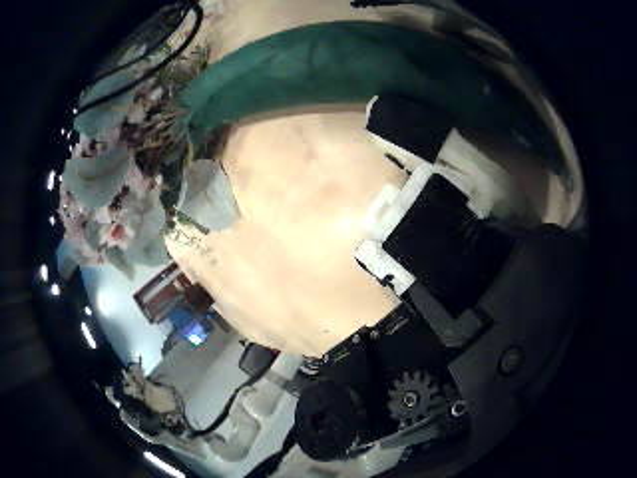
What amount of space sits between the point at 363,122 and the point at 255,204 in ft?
0.34

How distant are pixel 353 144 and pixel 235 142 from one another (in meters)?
0.09

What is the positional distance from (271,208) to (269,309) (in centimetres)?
20.1

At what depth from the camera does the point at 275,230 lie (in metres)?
0.13

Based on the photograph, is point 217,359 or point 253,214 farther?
point 217,359

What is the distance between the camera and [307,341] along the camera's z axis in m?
0.25

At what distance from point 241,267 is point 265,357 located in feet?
8.02

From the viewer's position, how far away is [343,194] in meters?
0.09

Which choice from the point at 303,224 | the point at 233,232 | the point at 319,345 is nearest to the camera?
the point at 303,224

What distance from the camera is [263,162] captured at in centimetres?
10.0

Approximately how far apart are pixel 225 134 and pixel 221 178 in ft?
0.13

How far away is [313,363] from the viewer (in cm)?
49.5

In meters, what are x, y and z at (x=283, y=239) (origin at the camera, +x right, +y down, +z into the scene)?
(-0.026, 0.004, 0.131)

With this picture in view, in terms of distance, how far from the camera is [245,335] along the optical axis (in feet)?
2.13

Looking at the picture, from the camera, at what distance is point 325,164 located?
8.2cm

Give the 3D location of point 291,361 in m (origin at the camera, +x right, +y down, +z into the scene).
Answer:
(-0.080, 0.470, 0.452)

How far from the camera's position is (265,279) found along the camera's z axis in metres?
0.19

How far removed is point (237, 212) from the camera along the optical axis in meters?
0.14

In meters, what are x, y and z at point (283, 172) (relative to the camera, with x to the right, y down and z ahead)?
(-0.020, -0.043, 0.097)

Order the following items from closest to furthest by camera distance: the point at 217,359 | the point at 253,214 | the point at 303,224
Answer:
the point at 303,224, the point at 253,214, the point at 217,359

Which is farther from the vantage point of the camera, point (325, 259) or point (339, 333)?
point (339, 333)

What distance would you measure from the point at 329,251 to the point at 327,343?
0.20m

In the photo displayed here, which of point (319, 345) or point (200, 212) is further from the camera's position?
point (319, 345)
